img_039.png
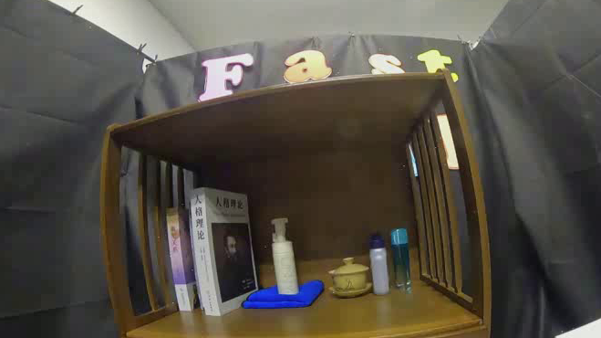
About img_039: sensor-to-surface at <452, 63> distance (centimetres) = 148.3
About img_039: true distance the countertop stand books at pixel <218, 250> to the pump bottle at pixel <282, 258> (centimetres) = 13.8
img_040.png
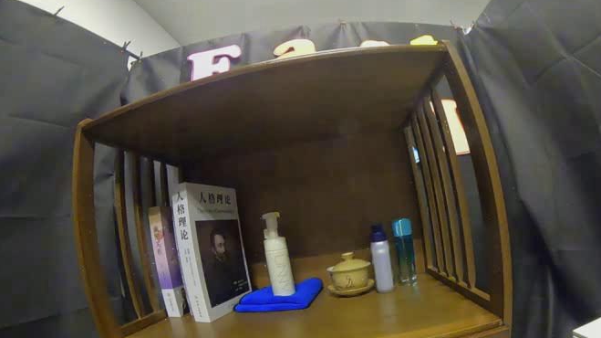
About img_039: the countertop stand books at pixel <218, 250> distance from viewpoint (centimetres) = 53.2
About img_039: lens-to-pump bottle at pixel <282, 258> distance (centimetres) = 58.7
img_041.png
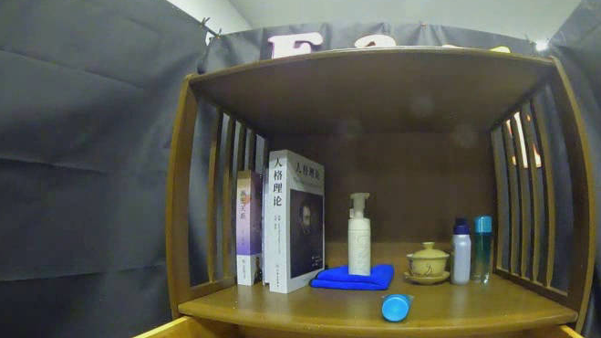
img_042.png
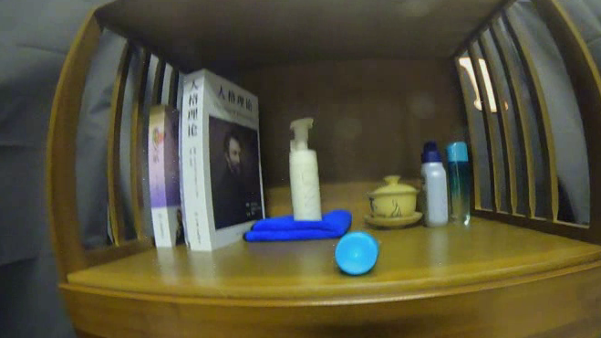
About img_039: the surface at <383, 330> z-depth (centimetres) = 32.5
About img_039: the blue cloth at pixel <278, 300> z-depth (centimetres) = 51.2
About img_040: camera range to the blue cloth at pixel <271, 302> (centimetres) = 46.5
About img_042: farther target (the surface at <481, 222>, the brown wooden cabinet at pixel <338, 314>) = surface at <481, 222>
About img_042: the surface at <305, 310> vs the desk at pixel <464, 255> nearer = surface at <305, 310>
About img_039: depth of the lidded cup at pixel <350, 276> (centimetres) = 53.1
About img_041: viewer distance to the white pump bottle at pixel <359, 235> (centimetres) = 54.3
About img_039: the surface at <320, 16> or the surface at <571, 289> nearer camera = surface at <571, 289>
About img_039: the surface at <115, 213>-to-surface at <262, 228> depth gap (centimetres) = 29.9
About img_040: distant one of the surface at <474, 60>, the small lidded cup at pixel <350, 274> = surface at <474, 60>
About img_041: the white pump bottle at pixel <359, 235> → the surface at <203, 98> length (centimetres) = 40.9
